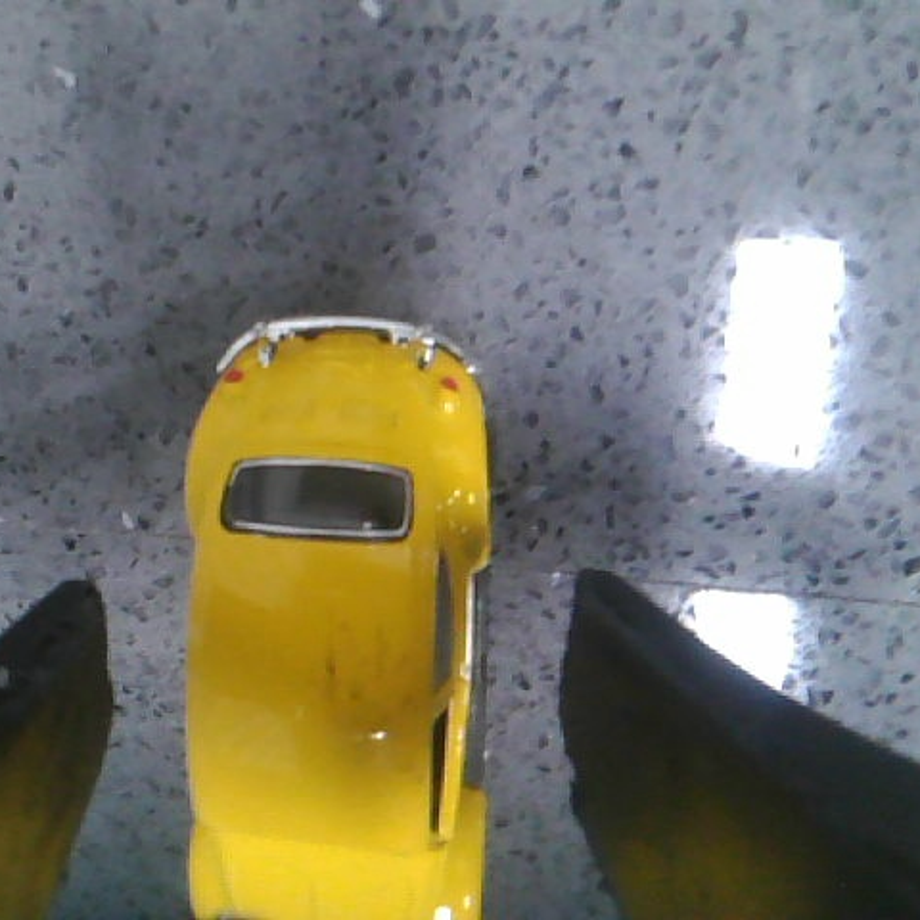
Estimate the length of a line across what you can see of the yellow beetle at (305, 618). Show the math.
True span ≈ 4.2 cm
Endpoints: (190, 618), (482, 618)
Span in the image = 482 - 190 = 292 px
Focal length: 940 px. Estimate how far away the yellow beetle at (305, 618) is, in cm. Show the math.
Distance = focal length · true span / span in the image = 940 · 4.2 / 292 = 13.5 cm
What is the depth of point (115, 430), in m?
0.164
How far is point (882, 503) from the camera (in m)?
0.142
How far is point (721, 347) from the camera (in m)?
0.143
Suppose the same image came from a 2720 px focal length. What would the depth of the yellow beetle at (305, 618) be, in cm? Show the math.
Distance = focal length · true span / span in the image = 2720 · 4.2 / 292 = 39.1 cm
